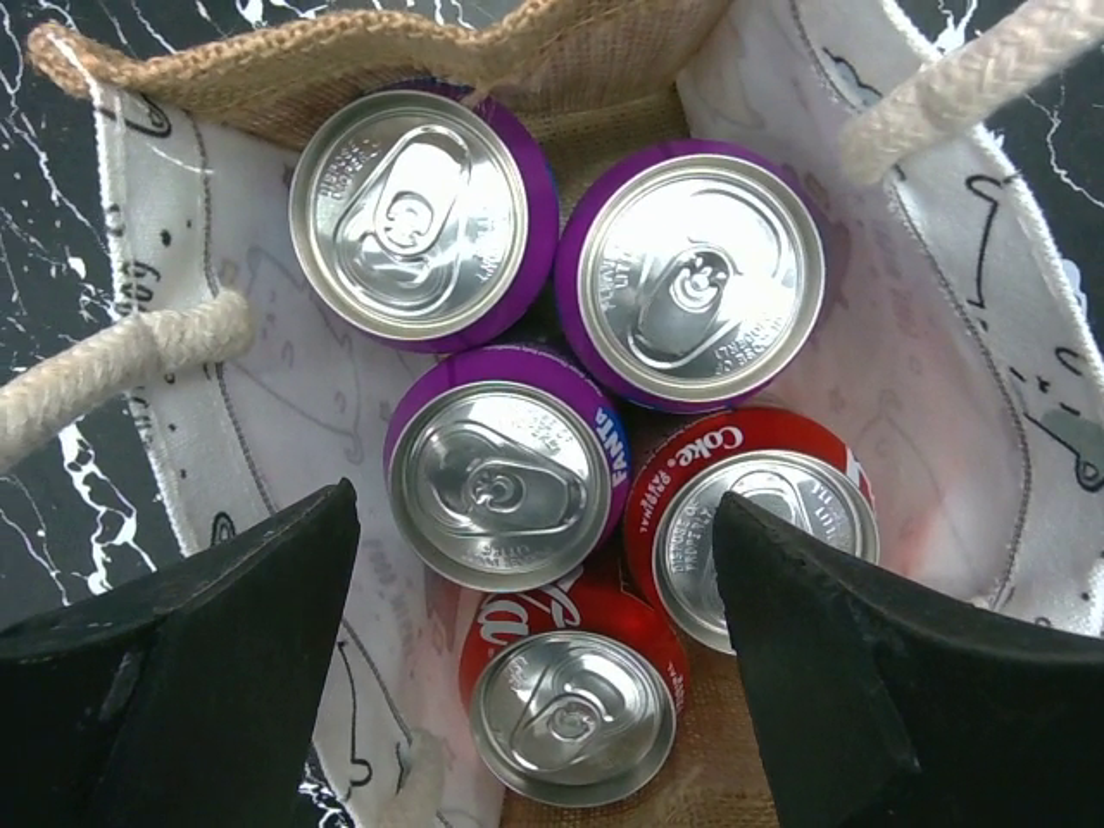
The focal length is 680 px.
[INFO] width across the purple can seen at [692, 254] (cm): 5.8
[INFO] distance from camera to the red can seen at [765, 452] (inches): 6.2
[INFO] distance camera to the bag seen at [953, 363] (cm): 14.8
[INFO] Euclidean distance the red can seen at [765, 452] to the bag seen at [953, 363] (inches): 1.8
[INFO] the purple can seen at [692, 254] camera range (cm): 14.6
